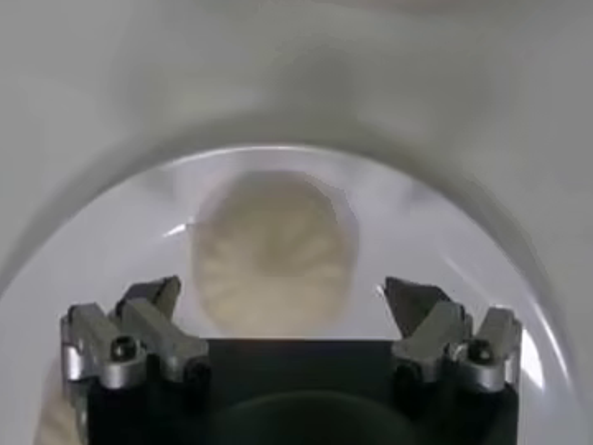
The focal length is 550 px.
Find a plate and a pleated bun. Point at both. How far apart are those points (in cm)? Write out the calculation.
Plate: pixel (40, 284), depth ≈ 27.7 cm
Pleated bun: pixel (274, 243), depth ≈ 29.2 cm
Difference in the image plane ≈ 12.1 cm
Depth difference = 29.2 - 27.7 = 1.5 cm
Distance = sqrt(difference in the image plane^2 + depth difference^2) = sqrt(12.1^2 + 1.5^2) = 12.2 cm
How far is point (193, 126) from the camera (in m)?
0.308
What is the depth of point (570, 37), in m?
0.328
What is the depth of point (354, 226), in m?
0.294
